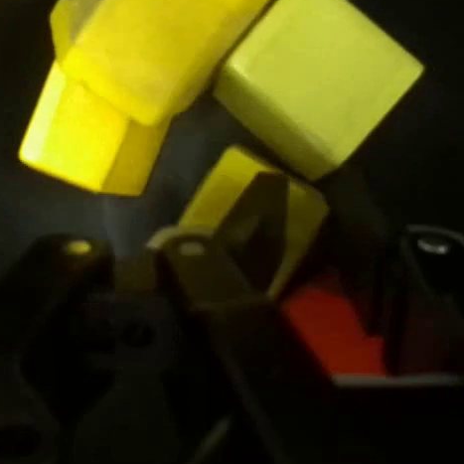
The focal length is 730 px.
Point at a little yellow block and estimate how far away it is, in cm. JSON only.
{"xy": [318, 74], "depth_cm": 15.2}
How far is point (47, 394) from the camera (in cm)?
9.4
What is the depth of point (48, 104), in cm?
15.3
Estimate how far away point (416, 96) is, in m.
0.176
